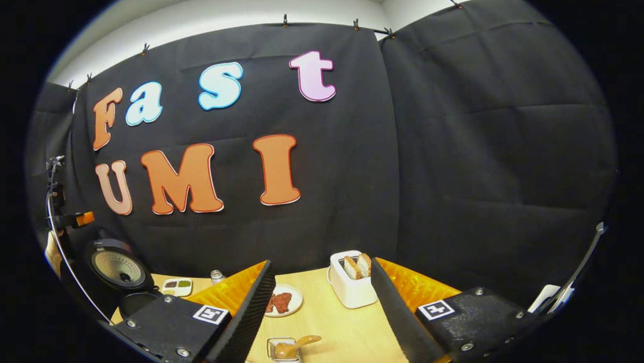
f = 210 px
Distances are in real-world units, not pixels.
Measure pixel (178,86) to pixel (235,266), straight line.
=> 917 millimetres
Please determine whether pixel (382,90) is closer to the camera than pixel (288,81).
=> no
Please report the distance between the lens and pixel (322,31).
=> 683 millimetres
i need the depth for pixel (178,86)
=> 579 millimetres
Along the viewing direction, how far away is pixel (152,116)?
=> 570 millimetres
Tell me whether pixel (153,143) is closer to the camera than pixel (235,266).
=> yes
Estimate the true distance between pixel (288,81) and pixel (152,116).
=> 605 millimetres
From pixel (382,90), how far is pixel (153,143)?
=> 1046 millimetres
